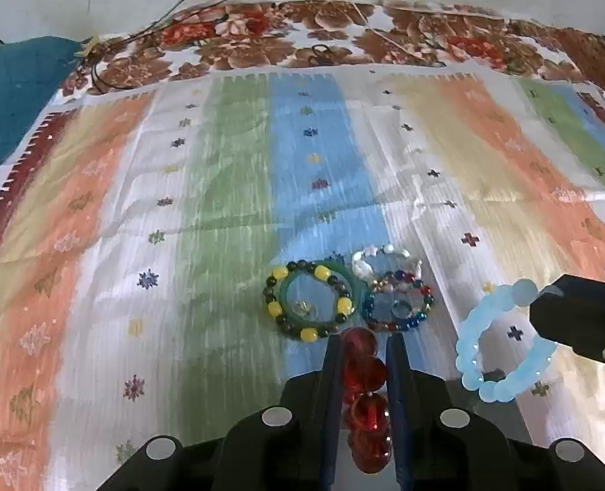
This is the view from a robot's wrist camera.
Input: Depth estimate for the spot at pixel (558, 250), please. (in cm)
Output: 34.9 cm
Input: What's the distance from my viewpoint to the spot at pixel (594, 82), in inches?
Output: 27.7 in
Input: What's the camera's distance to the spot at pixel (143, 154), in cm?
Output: 49.1 cm
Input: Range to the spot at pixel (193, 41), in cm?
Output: 76.2 cm
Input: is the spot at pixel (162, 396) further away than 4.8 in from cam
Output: yes
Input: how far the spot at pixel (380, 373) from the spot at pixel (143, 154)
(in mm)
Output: 484 mm
